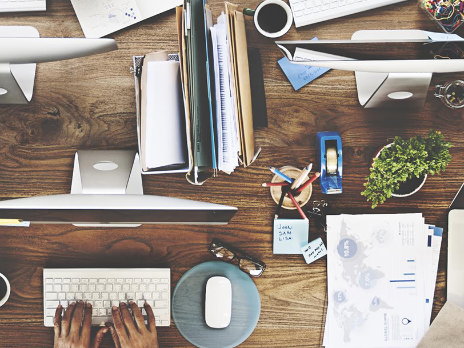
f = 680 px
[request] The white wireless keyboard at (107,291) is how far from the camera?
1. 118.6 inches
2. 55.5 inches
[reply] 2
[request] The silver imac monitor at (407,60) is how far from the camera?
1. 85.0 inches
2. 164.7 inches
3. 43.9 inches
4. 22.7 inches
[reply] 3
